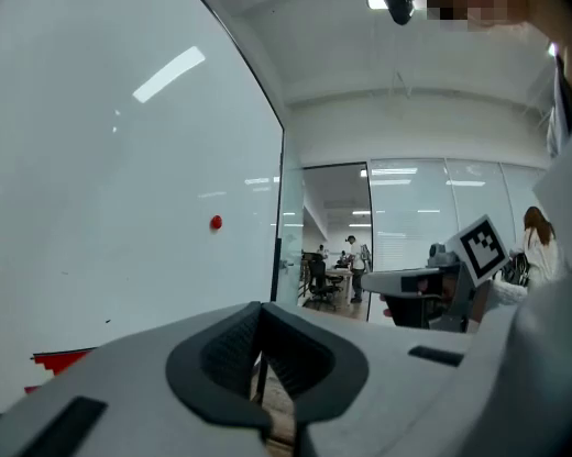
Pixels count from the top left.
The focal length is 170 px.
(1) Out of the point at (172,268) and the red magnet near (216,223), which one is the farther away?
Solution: The red magnet near (216,223).
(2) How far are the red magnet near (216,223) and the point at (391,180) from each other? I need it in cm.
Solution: 227.8 cm.
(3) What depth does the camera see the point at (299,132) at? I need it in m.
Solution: 2.408 m.
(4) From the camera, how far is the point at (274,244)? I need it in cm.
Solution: 68.5 cm.
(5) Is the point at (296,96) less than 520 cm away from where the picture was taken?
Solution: Yes.
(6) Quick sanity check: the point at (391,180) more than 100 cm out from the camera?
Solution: Yes.
